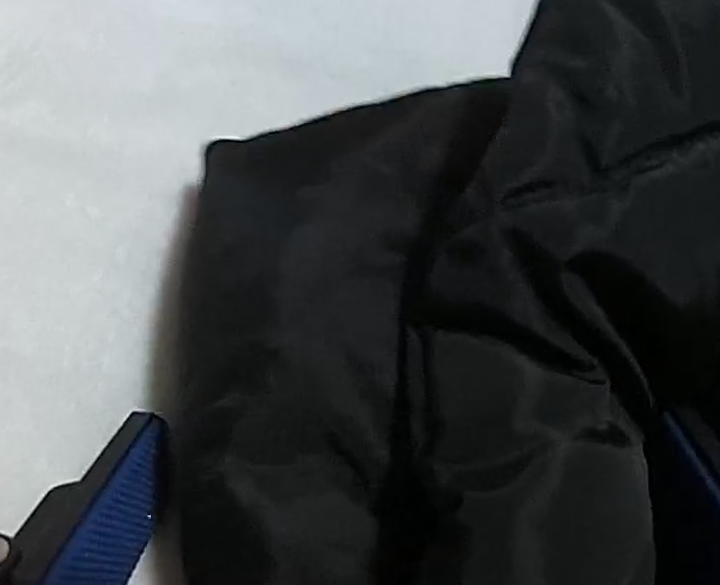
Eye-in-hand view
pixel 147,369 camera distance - 12 cm
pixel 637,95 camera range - 11 cm
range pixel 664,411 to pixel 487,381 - 4 cm
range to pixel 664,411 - 10 cm
